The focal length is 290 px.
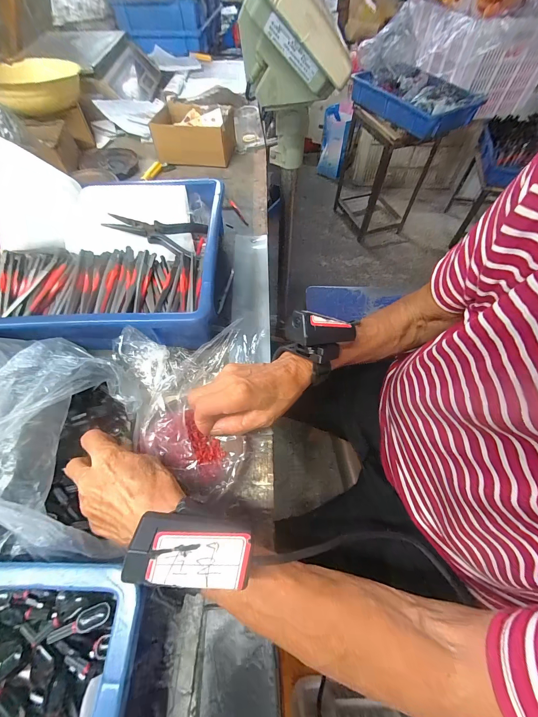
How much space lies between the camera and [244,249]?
18.13 inches

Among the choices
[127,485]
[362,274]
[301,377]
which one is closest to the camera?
[127,485]

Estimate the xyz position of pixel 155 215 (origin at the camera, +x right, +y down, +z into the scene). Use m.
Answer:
(-0.174, -0.220, 0.441)

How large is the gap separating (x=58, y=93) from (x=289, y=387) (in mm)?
736

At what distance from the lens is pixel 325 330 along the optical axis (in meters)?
0.276

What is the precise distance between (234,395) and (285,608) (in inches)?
5.92

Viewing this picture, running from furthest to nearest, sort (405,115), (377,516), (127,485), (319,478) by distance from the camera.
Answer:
(405,115) → (319,478) → (377,516) → (127,485)

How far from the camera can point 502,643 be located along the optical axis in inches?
6.19

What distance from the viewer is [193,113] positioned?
0.603 metres

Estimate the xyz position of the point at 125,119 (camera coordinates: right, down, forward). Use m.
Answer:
(-0.328, -0.547, 0.656)

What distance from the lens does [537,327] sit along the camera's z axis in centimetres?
19.1

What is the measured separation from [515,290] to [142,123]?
0.836m

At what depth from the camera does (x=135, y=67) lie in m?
0.813

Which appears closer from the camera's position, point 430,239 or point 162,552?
point 162,552

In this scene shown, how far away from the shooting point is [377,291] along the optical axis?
3.638 feet

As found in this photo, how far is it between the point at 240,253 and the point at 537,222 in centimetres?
35.3

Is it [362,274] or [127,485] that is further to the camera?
[362,274]

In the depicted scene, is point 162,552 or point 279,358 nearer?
point 162,552

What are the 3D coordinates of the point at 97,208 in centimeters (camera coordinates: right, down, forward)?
(-24.9, -21.7, 41.6)

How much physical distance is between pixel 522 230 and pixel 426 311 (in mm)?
134

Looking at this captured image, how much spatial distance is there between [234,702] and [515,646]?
0.621ft

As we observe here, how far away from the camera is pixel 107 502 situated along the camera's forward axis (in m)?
0.215

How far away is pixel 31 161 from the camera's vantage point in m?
0.366
